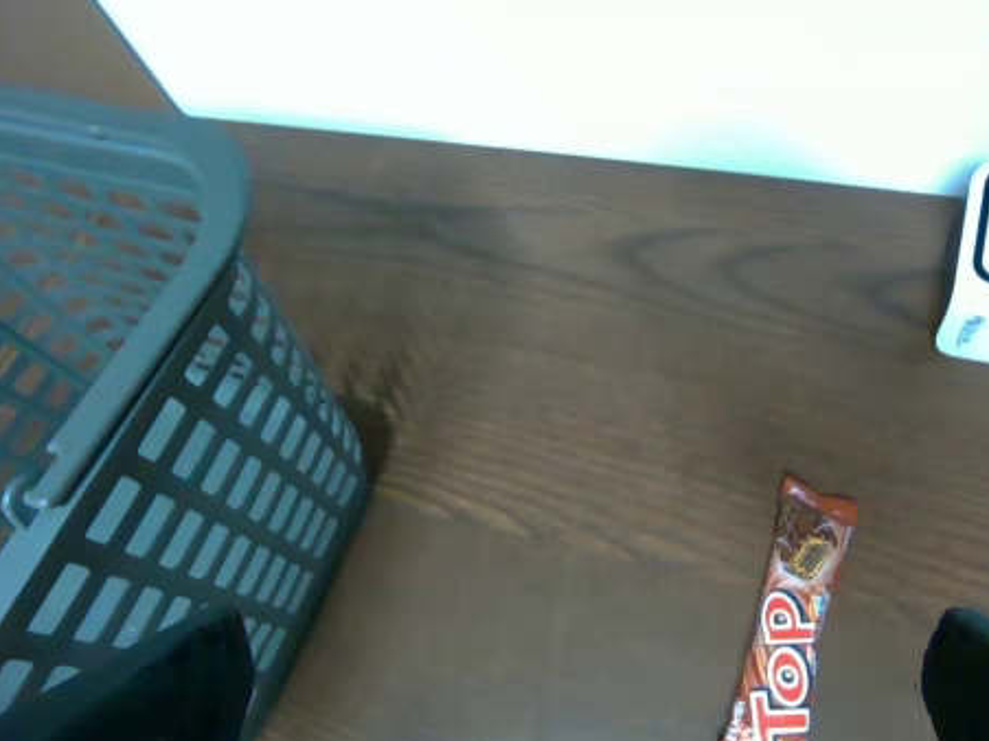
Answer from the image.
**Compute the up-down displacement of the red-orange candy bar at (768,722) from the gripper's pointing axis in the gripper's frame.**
28.0 cm down in the tool frame.

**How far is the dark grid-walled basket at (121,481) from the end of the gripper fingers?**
Distance is 25.5 cm.

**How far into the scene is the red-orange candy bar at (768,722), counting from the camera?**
41.2 cm from the camera.

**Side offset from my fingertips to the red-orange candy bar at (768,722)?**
Probably 10.9 cm to the right.

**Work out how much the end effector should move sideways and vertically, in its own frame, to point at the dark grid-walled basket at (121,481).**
It's 18.0 cm to the left and 8.0 cm down in the gripper's frame.

